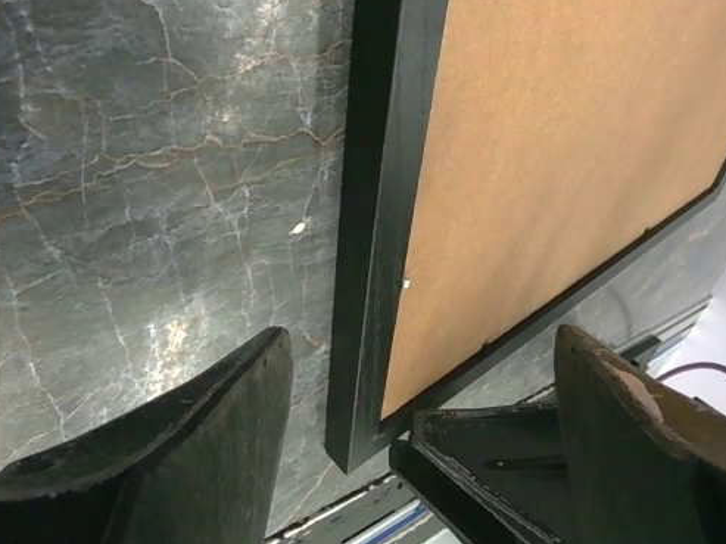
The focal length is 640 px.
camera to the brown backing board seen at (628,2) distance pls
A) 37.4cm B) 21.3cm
B)
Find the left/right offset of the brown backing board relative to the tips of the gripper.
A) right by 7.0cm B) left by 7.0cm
A)
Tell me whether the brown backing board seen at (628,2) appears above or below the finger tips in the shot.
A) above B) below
A)
